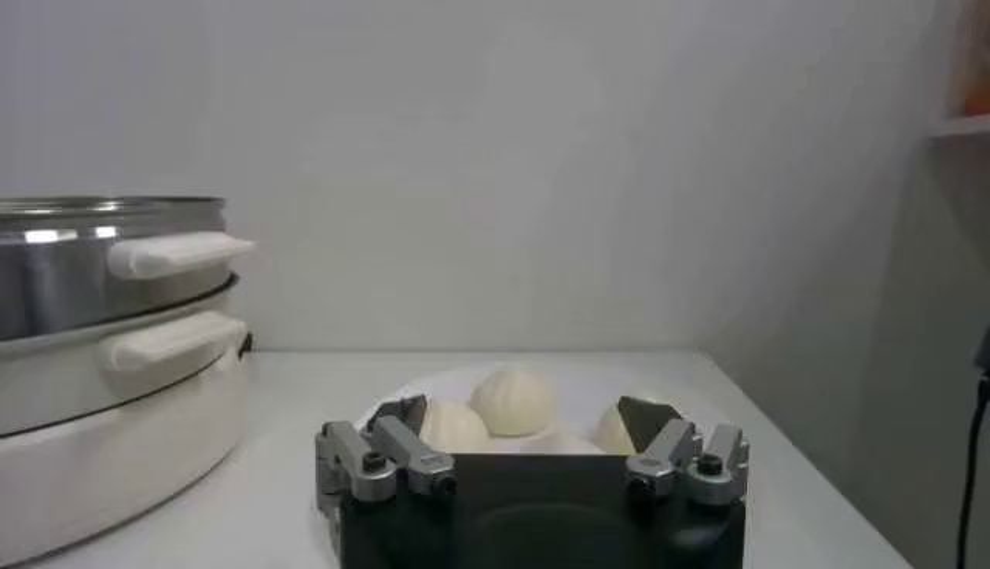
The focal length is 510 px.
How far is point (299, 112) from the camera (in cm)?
62.0
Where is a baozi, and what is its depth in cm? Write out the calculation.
Position in the image: (514, 401)
Opposite edges: (471, 402), (553, 402)
Span in the image = 553 - 471 = 82 px
Physical span ≈ 7.2 cm
Depth = focal length × physical span / span in the image = 510 × 7.2 / 82 = 44.8 cm
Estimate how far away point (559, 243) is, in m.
0.629
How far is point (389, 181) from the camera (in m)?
0.628
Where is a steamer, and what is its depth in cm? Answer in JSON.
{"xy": [178, 251], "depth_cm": 31.2}
